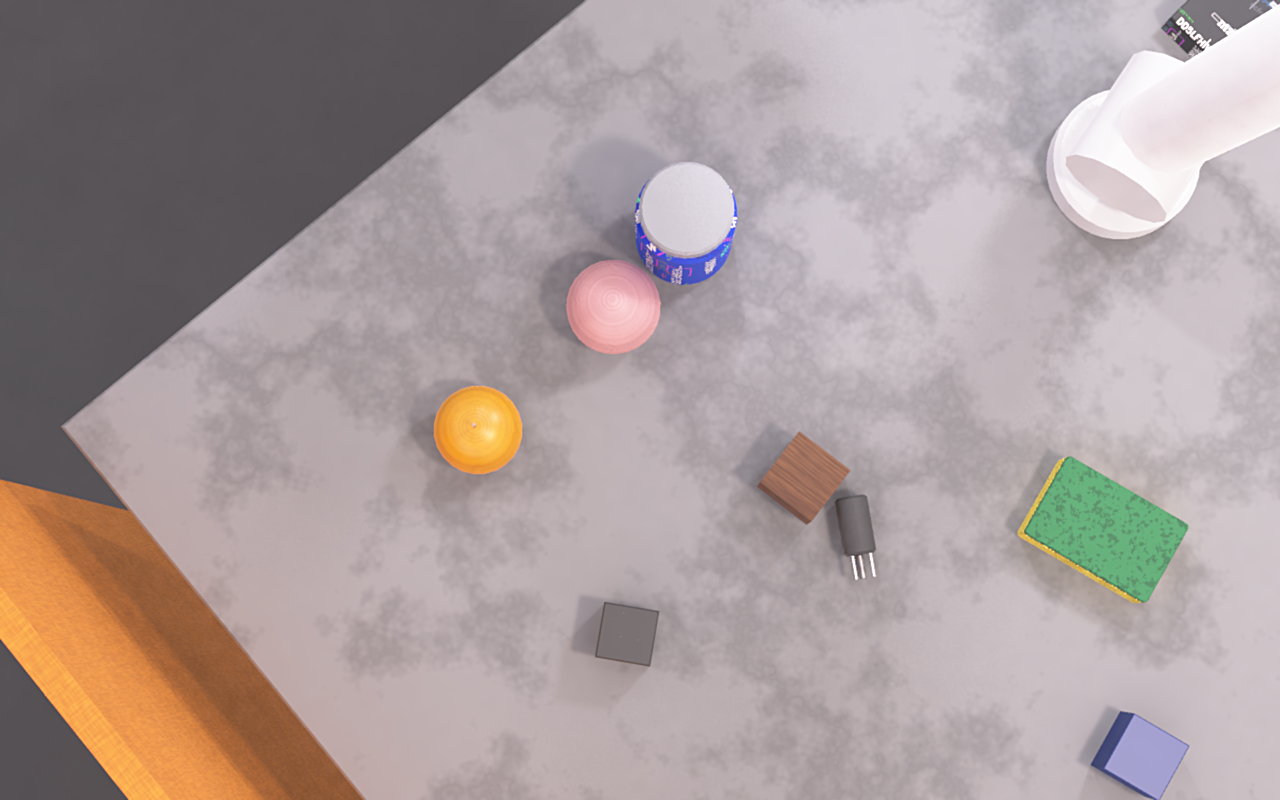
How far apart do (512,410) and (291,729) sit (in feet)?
1.74

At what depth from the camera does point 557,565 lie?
4.962 feet

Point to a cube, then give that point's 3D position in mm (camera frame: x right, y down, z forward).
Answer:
[803, 478], at (114, 55, 1474)

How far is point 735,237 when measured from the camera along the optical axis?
60.57 inches

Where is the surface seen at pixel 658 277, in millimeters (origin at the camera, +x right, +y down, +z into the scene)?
(13, -89, 1529)

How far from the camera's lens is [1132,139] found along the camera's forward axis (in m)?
1.39

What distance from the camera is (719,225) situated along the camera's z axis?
142.6 cm

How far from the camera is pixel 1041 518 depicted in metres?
1.48

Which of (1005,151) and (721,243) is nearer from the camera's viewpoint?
(721,243)

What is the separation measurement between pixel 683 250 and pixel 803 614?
0.28 meters

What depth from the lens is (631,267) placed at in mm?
1485

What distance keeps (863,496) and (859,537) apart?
2.9 centimetres

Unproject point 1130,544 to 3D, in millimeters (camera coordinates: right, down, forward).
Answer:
(343, 101, 1479)

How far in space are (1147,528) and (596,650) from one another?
39.5cm

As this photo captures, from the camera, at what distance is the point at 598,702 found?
4.926 ft

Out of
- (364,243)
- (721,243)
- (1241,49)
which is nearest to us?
(1241,49)

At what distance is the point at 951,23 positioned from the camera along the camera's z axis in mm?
1556

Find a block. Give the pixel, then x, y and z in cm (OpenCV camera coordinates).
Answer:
(1140, 755), at (34.4, 24.4, 145.3)

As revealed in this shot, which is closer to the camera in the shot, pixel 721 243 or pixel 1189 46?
pixel 721 243
